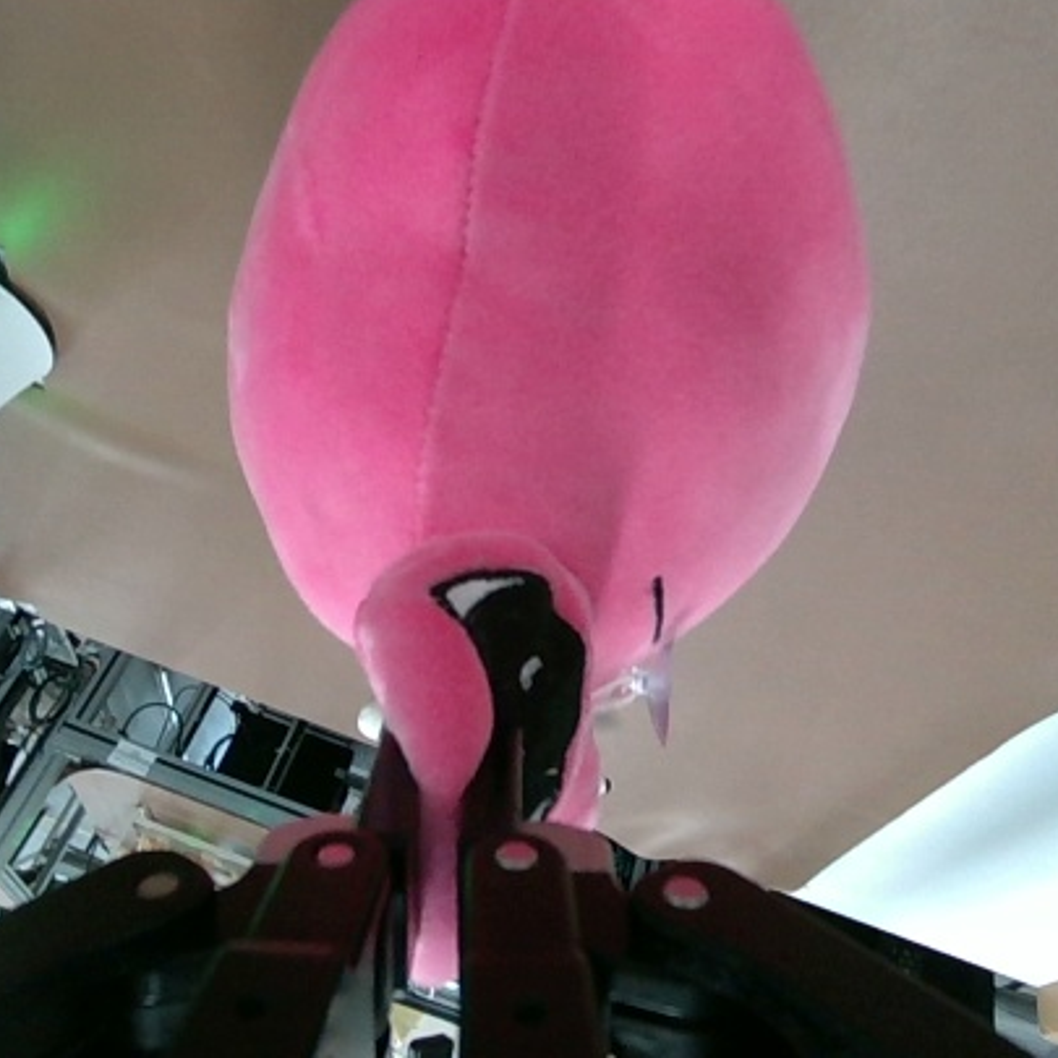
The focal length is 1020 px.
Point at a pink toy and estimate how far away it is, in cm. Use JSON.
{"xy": [549, 312], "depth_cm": 18.4}
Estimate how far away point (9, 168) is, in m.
0.77
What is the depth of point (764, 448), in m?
0.20
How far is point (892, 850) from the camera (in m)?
1.20
